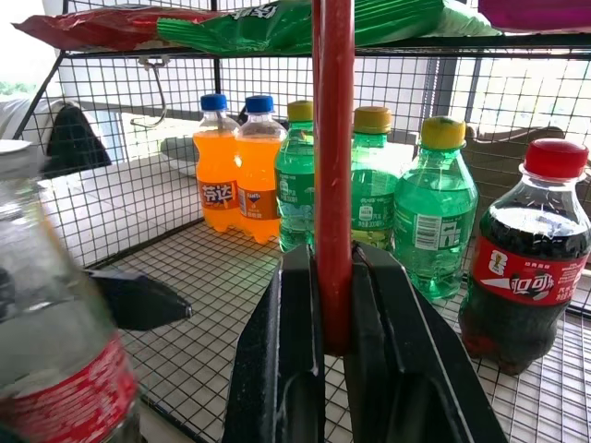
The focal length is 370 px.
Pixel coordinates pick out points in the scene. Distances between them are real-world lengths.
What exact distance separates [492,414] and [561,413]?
24.0 cm

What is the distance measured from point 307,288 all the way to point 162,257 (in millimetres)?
363

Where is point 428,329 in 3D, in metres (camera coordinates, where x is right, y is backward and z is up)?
(0.024, -0.064, -0.019)

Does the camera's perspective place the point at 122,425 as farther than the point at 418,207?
No

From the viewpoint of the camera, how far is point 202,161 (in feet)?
1.419

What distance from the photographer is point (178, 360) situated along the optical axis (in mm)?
266

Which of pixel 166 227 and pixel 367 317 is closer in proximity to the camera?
pixel 367 317

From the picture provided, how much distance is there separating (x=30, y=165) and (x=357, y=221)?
0.804ft

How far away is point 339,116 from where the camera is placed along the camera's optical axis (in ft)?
0.237

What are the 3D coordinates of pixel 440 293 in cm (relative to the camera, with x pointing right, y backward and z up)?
(12.9, -31.9, -6.5)

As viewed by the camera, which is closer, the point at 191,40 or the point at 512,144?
the point at 191,40

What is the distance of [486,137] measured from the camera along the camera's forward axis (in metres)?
0.384

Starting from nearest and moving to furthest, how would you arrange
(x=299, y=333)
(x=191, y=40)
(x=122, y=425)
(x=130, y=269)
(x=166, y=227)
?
(x=299, y=333), (x=122, y=425), (x=191, y=40), (x=130, y=269), (x=166, y=227)

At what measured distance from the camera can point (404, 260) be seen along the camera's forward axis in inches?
12.46

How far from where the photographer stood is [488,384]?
247 mm

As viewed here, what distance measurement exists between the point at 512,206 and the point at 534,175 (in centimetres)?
2.2

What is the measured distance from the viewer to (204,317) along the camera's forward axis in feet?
1.012

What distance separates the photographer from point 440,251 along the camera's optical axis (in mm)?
297

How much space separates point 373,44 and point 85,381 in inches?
6.99

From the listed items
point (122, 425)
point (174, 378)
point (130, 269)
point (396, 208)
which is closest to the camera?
point (122, 425)

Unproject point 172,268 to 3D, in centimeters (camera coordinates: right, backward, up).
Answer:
(-12.6, -38.0, -5.0)

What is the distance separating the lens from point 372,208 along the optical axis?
314 millimetres

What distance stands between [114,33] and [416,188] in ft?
0.773
